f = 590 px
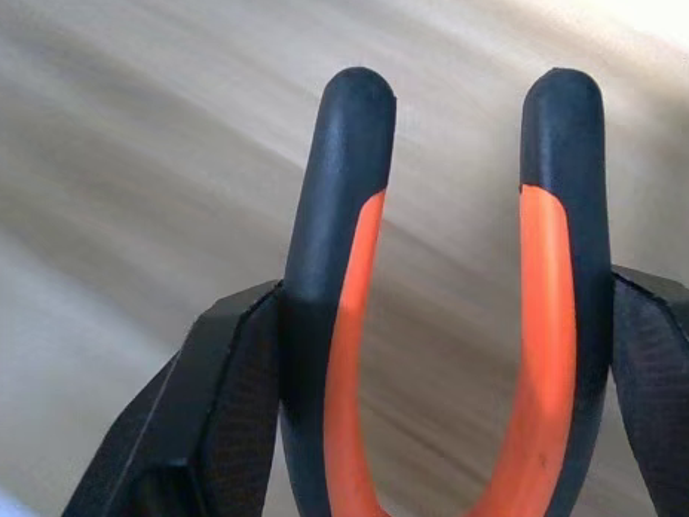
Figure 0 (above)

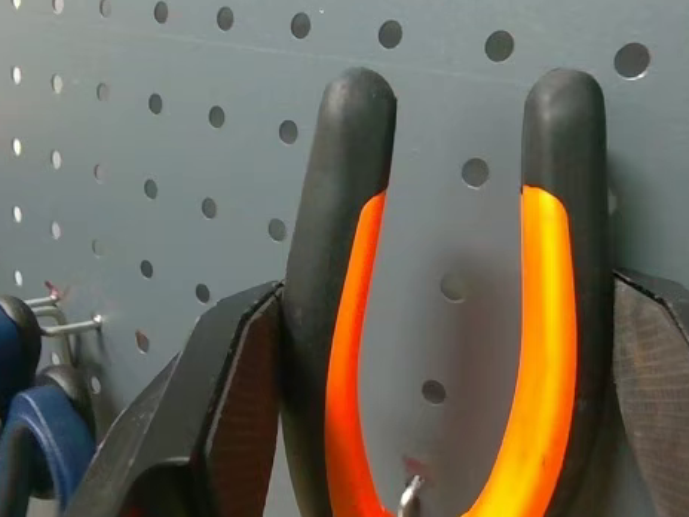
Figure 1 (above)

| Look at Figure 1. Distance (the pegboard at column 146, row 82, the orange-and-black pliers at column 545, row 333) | 14 cm |
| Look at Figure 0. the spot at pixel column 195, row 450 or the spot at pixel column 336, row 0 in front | The spot at pixel column 195, row 450 |
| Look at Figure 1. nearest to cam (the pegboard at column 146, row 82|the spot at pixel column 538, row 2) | The spot at pixel column 538, row 2 |
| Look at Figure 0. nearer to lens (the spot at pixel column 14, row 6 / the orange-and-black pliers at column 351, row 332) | The orange-and-black pliers at column 351, row 332 |
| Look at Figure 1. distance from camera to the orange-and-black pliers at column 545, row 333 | 9 cm |
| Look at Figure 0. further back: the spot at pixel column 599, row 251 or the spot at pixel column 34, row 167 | The spot at pixel column 34, row 167 |
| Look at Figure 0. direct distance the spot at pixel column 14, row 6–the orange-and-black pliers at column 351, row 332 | 16 cm |
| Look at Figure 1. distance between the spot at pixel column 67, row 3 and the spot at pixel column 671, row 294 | 19 cm |
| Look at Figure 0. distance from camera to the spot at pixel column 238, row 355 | 8 cm |
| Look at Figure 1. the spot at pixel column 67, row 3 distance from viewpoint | 19 cm |
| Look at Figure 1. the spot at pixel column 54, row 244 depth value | 21 cm |
